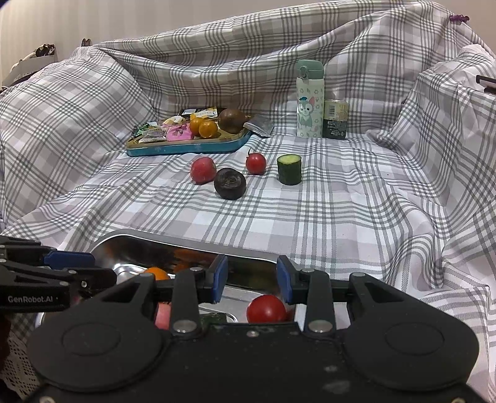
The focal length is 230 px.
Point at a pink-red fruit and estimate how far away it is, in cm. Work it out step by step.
Position in the image: (203, 170)
Opposite edges: (198, 158), (207, 183)
Size in the image = sqrt((207 - 198)^2 + (183 - 158)^2) = 27 px
Physical size: about 4.2 cm
Distance from the camera = focal length * physical size / size in the image = 230 * 4.2 / 27 = 35.8 cm
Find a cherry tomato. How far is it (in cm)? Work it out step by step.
Position in the image: (256, 163)
Opposite edges: (256, 152), (256, 175)
Size in the image = 175 - 152 = 23 px
Physical size: about 3.8 cm
Distance from the camera = focal length * physical size / size in the image = 230 * 3.8 / 23 = 38.0 cm
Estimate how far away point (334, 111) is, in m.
0.477
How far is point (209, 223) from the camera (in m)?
0.280
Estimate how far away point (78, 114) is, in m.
0.422
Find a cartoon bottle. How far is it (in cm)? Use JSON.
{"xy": [309, 102], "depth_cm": 46.8}
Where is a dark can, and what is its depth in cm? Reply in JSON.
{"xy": [335, 118], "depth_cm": 48.3}
